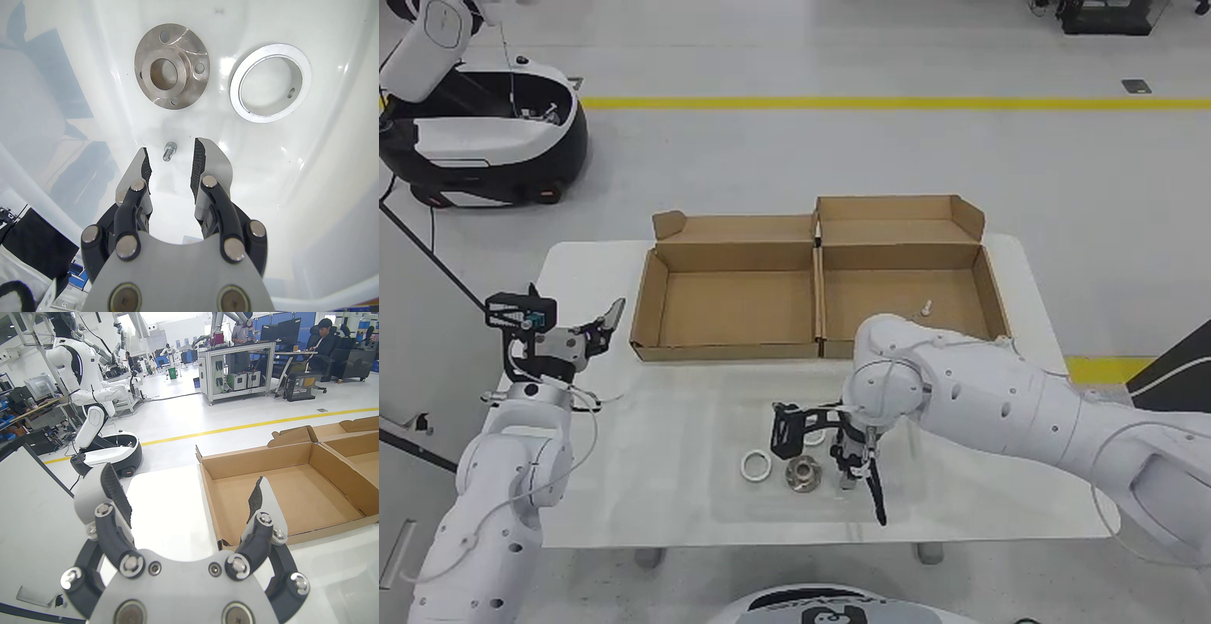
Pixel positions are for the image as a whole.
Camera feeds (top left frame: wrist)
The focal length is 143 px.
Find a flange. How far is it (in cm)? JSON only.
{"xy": [189, 56], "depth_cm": 8.8}
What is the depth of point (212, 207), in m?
0.07
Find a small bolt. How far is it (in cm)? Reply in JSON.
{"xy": [167, 150], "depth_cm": 14.3}
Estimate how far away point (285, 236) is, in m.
0.20
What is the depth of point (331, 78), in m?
0.09
